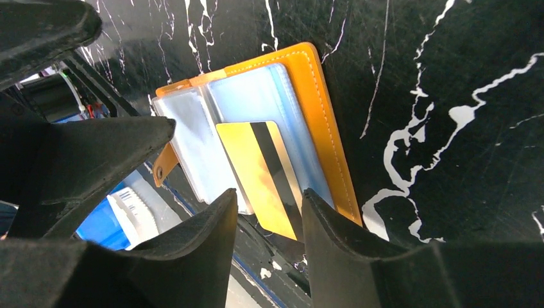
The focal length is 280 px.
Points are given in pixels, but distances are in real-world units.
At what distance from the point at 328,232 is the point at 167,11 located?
0.543 ft

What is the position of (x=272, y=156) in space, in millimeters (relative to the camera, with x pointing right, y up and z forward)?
(0, 0, 152)

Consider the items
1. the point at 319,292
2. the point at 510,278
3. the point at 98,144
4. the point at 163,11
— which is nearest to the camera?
the point at 510,278

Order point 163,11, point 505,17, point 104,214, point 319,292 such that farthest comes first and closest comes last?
1. point 104,214
2. point 163,11
3. point 319,292
4. point 505,17

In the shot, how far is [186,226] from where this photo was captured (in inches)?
3.60

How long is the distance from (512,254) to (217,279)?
8.7cm

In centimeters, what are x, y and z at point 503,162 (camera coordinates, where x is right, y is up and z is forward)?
(7.4, -0.2, 8.8)

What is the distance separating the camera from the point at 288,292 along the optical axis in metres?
0.271

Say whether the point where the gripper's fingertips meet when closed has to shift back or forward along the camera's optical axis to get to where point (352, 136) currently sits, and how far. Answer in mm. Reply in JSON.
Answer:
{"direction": "back", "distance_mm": 25}

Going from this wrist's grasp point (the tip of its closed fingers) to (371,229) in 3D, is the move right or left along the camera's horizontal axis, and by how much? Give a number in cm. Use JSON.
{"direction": "right", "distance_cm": 5.4}

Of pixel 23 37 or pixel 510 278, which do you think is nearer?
pixel 510 278

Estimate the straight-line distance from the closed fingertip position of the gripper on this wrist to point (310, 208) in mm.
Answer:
37

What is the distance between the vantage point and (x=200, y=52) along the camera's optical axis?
0.170 m

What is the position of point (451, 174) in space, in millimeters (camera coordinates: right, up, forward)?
(66, -7, 102)

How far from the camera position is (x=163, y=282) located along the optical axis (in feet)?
0.168

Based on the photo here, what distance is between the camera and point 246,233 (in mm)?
271

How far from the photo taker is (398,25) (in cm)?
9.0

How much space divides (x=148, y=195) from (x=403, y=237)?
0.429m

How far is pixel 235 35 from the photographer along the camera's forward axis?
0.468 feet

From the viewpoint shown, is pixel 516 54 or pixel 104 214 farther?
pixel 104 214

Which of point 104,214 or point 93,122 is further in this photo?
point 104,214

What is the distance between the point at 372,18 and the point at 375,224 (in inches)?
3.76

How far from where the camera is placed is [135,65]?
0.245 m

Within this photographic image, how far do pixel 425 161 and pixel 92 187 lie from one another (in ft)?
0.512

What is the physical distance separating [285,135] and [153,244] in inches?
3.23

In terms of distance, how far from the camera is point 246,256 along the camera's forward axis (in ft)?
0.984

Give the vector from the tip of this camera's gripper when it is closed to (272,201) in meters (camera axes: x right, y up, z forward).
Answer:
(0.002, -0.009, 0.025)
